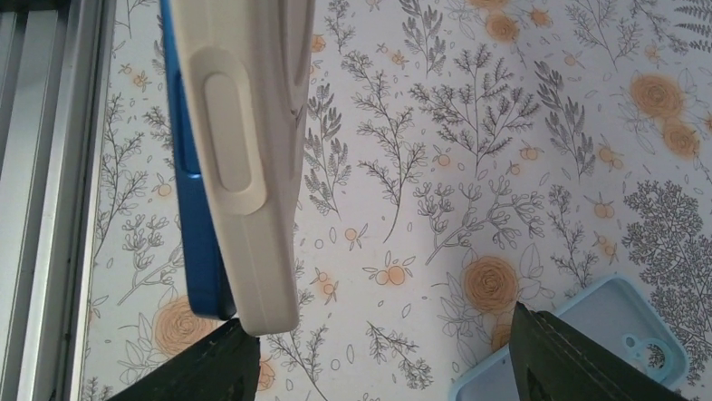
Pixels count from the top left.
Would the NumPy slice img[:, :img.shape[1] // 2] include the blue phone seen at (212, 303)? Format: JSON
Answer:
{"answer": "yes"}
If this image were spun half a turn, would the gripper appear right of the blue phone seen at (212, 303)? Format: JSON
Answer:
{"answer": "no"}
